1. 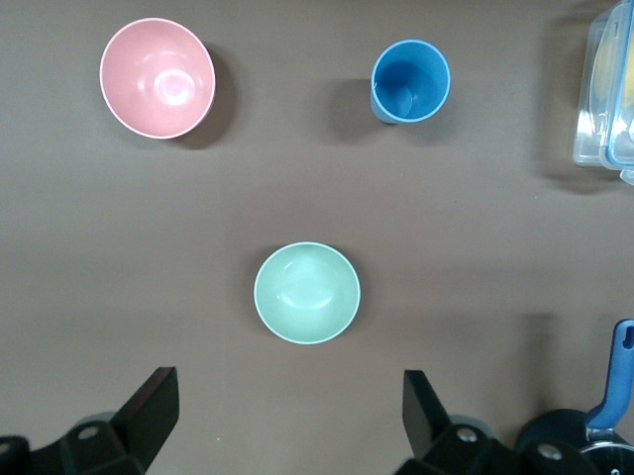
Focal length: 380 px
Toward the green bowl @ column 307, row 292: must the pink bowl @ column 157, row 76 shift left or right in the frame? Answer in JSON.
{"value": "right"}

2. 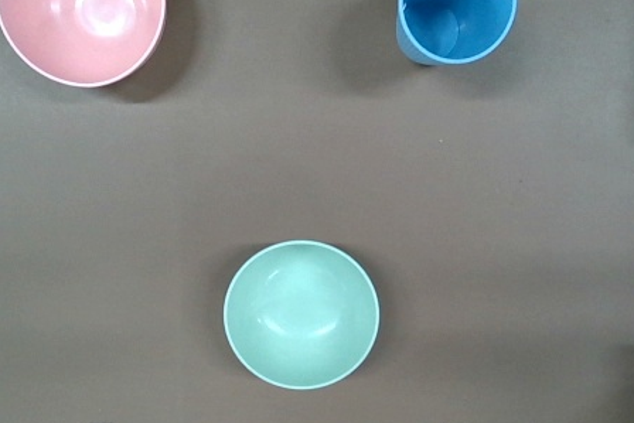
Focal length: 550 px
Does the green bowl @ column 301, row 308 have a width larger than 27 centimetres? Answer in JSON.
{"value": false}

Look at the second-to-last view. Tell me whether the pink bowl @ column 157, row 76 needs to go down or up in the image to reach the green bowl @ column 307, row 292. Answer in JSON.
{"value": "down"}

